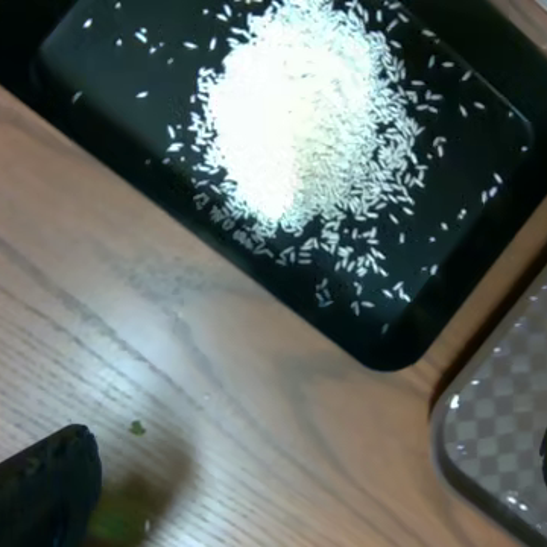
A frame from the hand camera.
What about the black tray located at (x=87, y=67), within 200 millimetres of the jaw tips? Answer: no
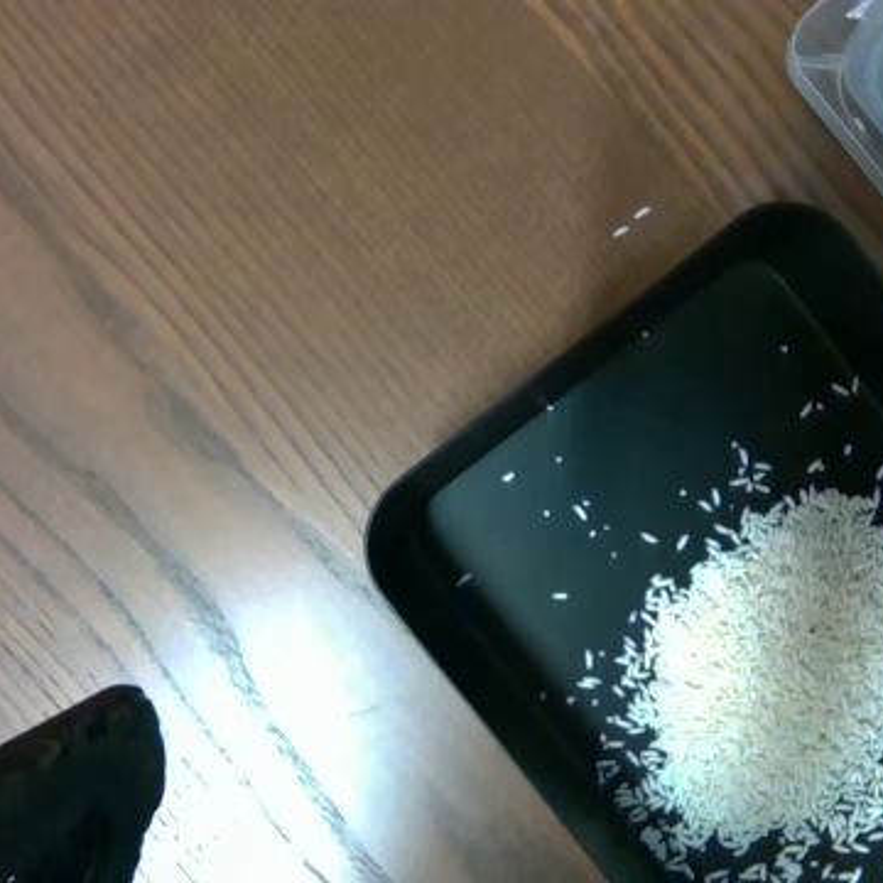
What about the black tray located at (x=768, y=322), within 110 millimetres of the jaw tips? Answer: no
